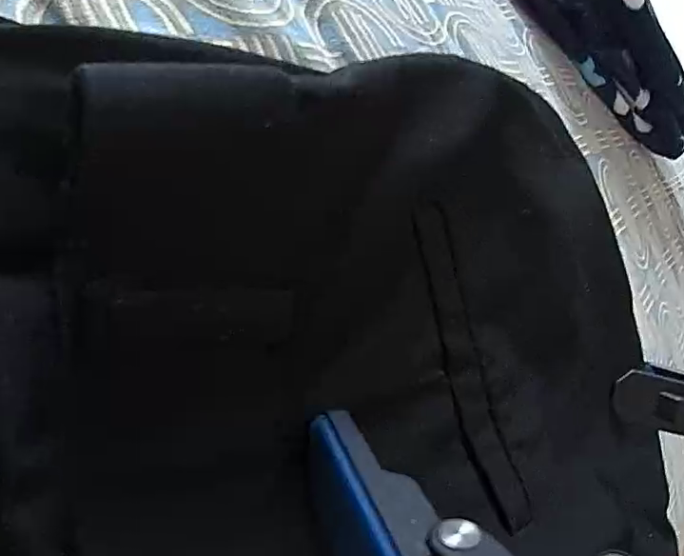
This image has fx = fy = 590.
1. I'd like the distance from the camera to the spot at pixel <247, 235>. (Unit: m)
0.127 m.
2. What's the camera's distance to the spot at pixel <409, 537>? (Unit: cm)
8.4 cm.
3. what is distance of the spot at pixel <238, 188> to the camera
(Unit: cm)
12.3 cm.
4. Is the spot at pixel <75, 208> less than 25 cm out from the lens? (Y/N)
Y.
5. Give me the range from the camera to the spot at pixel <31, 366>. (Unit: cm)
10.5 cm.
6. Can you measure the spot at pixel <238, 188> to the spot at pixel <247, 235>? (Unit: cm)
1.1 cm.
